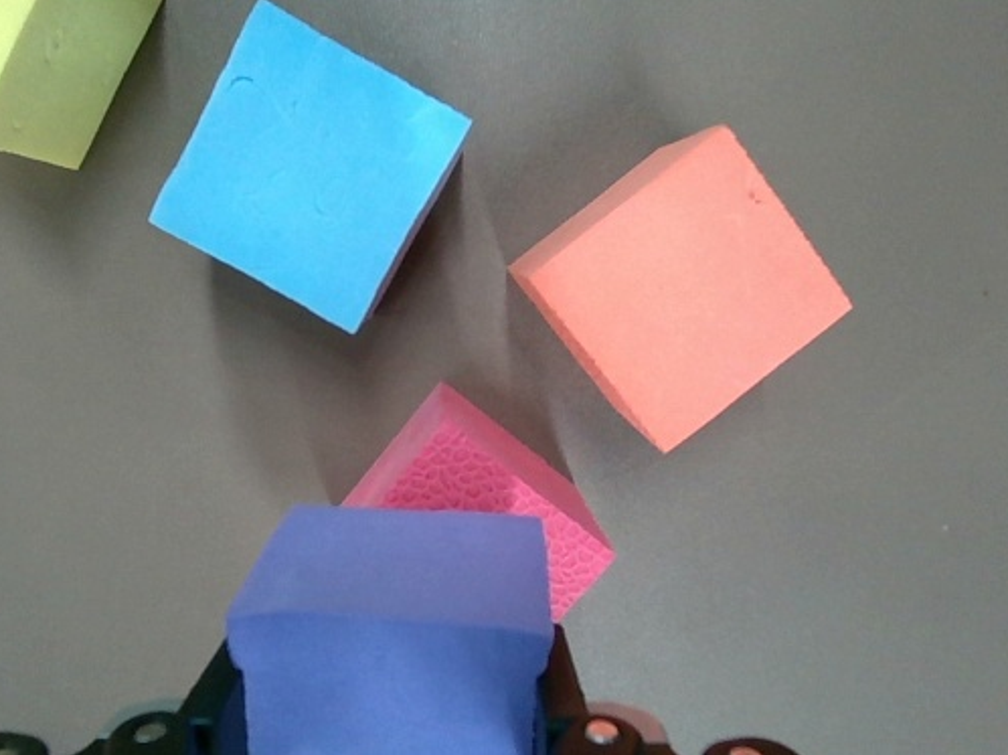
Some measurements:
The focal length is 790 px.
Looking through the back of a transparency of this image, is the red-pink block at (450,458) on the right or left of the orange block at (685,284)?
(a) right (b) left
(a)
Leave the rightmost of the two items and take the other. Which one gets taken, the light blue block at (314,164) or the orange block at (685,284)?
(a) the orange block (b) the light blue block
(b)
